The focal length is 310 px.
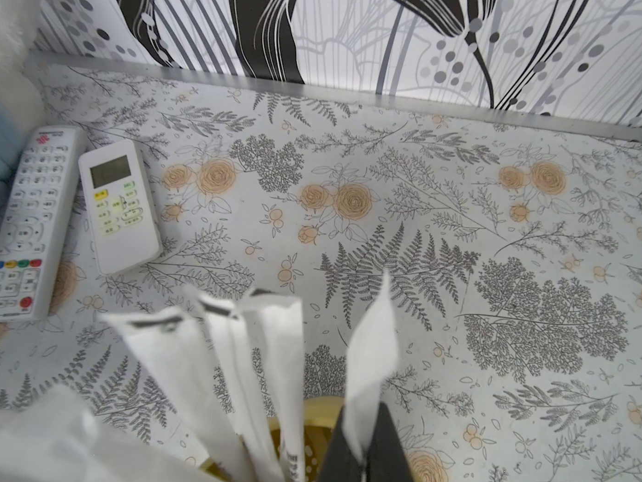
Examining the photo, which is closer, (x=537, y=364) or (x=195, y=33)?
(x=537, y=364)

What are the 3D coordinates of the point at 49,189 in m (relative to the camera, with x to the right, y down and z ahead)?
(-0.253, -0.046, 0.335)

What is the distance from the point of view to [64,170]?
13.37 inches

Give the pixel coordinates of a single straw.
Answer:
(372, 350)

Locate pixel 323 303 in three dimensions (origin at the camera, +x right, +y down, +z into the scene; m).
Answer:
(0.004, 0.054, 0.291)

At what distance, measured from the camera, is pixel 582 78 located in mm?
304

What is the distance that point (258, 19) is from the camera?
34.6 cm

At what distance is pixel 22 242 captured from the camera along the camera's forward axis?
320mm

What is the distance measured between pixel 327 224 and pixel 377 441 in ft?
0.816

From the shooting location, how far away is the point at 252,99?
37.6 cm

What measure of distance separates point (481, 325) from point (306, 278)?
0.168m

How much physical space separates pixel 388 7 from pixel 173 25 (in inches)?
9.48

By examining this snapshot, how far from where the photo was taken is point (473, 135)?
334 millimetres

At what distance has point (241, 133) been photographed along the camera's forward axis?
0.362 meters

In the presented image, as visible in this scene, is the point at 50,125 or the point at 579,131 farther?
the point at 50,125

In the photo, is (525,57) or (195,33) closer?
(525,57)

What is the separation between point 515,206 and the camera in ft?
0.989

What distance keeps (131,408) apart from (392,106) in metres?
0.385
